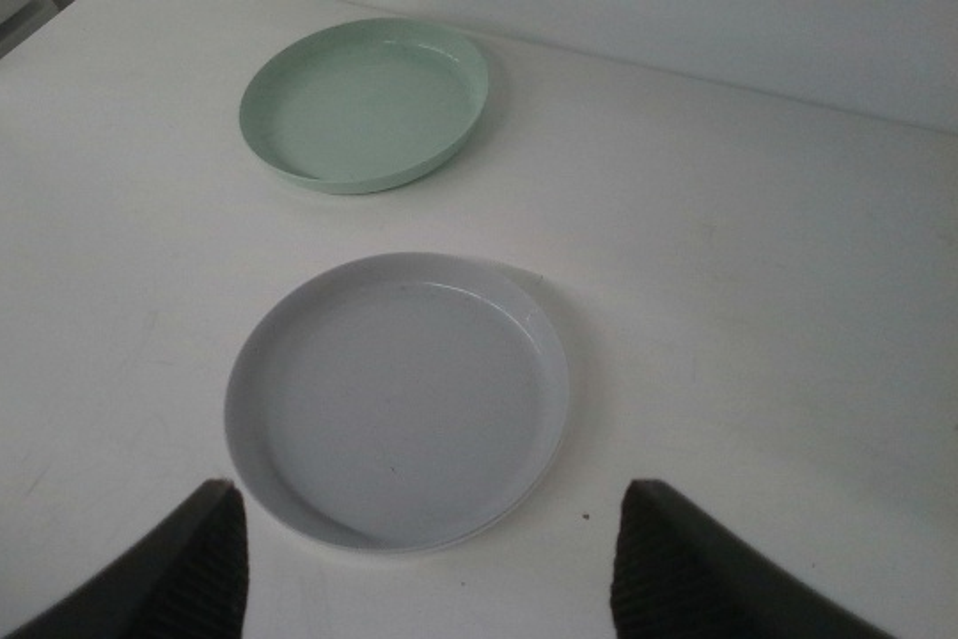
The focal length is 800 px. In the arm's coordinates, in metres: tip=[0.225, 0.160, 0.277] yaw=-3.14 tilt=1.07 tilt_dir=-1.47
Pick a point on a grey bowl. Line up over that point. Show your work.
Grey bowl: pixel (394, 394)
Where the gripper would land: below the image
Error right in the image ~ -0.052 m
Error up in the image ~ 0.211 m
Image right, in the arm's axes = (cos(yaw), sin(yaw)) = (cos(-3.14), sin(-3.14)) = (-1.000, -0.002)
Image up, in the arm's axes = (-sin(yaw), cos(yaw)) = (0.002, -1.000)
Move = error right * image right + error up * image up = -0.052 * (-1.000, -0.002) + 0.211 * (0.002, -1.000) = (0.052, -0.211) m
New position = tip + move = (0.225, 0.160) + (0.052, -0.211) = (0.277, -0.051) m
Length of the move = sqrt(0.052**2 + (-0.211)**2) = 0.217 m
Lined up to begin with (within 0.02 m)? 0.217 >= 0.02, so no
